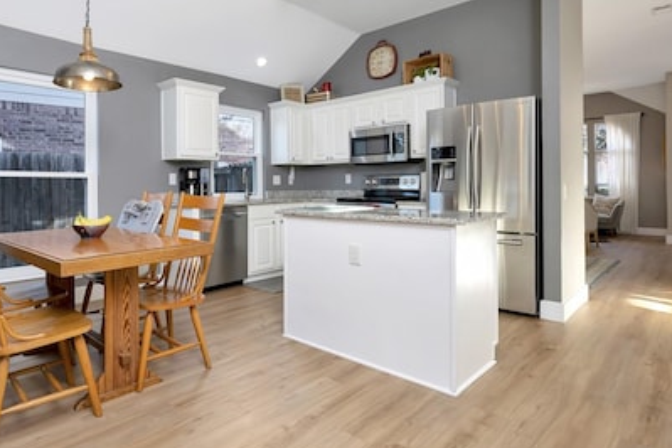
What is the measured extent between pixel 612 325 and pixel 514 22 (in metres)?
2.83

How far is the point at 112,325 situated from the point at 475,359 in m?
2.02

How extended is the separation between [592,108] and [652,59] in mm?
2445

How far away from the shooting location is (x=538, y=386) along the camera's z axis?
2664 mm

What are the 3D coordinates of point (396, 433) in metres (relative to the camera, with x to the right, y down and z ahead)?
(0.24, 0.92, 2.11)

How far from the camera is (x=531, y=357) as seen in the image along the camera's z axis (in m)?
3.07

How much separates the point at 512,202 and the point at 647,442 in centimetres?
207

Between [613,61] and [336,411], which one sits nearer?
[336,411]

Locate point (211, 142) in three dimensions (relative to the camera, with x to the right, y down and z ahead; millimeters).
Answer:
(-1409, -920, 4617)

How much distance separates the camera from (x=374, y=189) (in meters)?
5.24

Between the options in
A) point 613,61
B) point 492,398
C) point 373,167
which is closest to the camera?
point 492,398

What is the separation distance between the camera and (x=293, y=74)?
5680 millimetres

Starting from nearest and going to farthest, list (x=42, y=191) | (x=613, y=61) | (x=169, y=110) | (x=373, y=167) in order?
(x=42, y=191), (x=169, y=110), (x=373, y=167), (x=613, y=61)

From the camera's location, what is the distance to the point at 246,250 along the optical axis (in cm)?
475

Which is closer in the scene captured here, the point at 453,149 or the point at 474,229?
the point at 474,229

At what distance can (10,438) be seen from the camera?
1.81m

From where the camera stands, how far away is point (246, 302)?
4073 mm

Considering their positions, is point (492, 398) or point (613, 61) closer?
point (492, 398)

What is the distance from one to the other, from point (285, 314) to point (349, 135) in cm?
285

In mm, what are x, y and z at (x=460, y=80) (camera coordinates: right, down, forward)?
(1285, -1572, 4820)

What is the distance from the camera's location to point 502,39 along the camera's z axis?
4.53 meters

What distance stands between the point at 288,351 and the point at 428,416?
1.01 metres

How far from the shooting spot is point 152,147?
4.34 m
